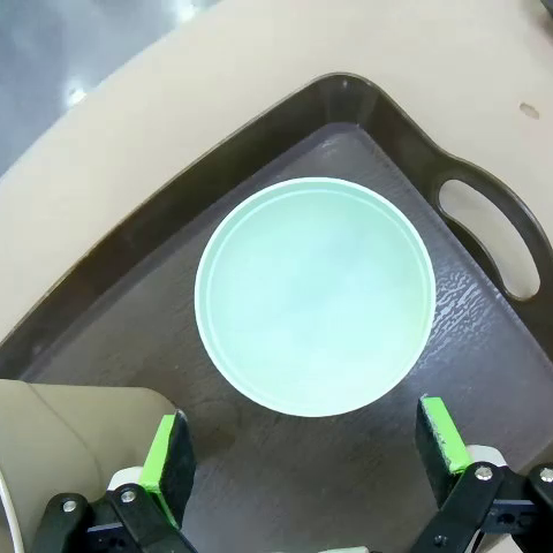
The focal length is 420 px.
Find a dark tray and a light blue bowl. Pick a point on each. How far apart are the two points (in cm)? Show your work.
Dark tray: pixel (285, 483), depth: about 23.0 cm
Light blue bowl: pixel (316, 281), depth: about 23.5 cm
Difference in the image plane: about 12.2 cm
Depth difference = 23.5 - 23.0 = 0.5 cm
Distance = sqrt(difference in the image plane^2 + depth difference^2) = sqrt(12.2^2 + 0.5^2) = 12.2 cm
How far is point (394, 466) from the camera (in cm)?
22.8
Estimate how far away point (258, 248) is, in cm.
21.8
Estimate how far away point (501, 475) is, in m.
0.10
